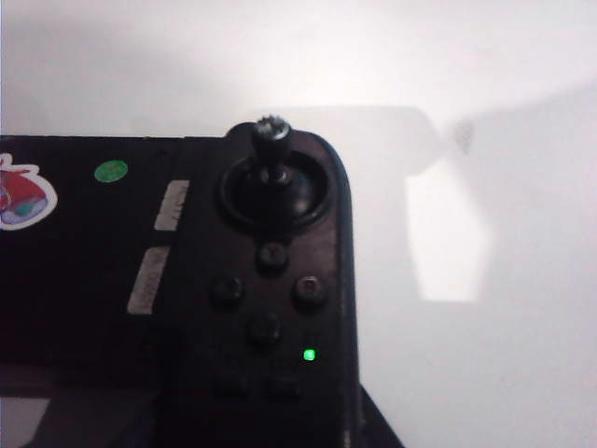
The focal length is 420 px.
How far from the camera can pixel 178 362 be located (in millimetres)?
82

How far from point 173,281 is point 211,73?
0.130 metres

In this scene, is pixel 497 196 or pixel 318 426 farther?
pixel 497 196

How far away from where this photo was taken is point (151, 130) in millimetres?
175

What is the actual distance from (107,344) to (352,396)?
57mm

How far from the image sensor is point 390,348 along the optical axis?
12.6 cm

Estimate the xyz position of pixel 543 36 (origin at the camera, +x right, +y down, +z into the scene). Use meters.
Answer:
(0.114, -0.089, 0.203)

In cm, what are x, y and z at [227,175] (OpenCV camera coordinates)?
(-1.9, -1.2, 10.7)

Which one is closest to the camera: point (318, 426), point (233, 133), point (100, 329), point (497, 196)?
point (318, 426)

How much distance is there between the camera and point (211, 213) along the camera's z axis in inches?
4.02

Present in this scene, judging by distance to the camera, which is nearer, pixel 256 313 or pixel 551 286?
pixel 256 313

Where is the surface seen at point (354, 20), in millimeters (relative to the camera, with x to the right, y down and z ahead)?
(26, -101, 213)

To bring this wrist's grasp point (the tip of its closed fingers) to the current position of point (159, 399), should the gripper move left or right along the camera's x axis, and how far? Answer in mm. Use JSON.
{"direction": "left", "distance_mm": 18}

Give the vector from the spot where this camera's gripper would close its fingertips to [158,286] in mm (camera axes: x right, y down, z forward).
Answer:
(-26, -22, 7)

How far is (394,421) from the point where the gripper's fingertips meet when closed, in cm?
4.3

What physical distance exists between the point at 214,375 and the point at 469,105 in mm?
153

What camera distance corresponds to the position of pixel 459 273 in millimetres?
139

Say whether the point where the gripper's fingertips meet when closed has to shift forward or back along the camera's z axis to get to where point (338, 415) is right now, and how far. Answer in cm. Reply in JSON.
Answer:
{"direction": "back", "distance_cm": 2.3}

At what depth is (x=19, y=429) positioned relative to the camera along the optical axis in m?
0.114

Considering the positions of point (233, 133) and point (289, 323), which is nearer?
point (289, 323)

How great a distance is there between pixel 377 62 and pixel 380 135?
1.81 inches

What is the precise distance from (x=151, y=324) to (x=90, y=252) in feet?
0.115

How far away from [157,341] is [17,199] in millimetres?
69

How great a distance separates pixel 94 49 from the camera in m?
0.205

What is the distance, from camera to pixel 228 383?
79mm

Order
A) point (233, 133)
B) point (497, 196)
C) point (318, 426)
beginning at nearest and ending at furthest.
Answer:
point (318, 426), point (233, 133), point (497, 196)

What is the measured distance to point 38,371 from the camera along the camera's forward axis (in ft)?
0.318
